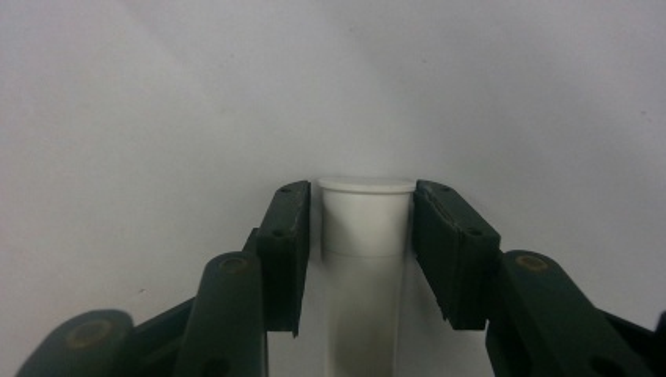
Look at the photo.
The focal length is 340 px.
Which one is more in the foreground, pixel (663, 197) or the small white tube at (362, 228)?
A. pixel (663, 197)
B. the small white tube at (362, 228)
B
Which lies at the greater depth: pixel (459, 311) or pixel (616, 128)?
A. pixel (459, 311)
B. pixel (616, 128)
B
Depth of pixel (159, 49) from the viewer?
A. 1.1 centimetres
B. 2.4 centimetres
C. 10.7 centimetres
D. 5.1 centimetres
C
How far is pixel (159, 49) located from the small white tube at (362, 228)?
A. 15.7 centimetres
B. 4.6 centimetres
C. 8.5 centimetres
C
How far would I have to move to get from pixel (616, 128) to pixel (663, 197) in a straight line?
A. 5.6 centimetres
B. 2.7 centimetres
B
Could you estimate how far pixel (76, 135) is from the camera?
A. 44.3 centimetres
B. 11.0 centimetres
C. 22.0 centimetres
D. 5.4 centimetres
B
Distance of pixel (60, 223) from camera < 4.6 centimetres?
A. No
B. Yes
A
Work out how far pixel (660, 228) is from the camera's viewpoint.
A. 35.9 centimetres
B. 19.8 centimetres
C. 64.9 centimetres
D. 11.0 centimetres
D
